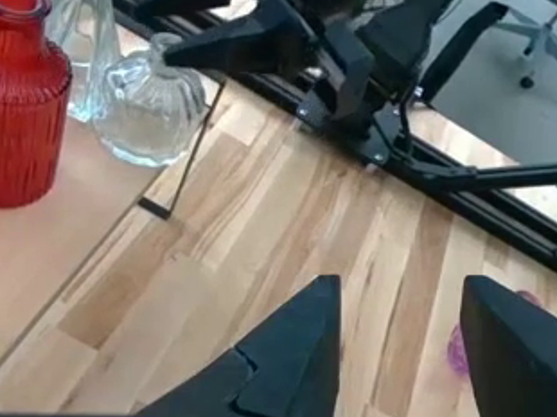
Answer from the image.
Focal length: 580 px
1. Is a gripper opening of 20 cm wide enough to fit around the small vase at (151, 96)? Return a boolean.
true
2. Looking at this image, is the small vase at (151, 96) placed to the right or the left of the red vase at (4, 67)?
right
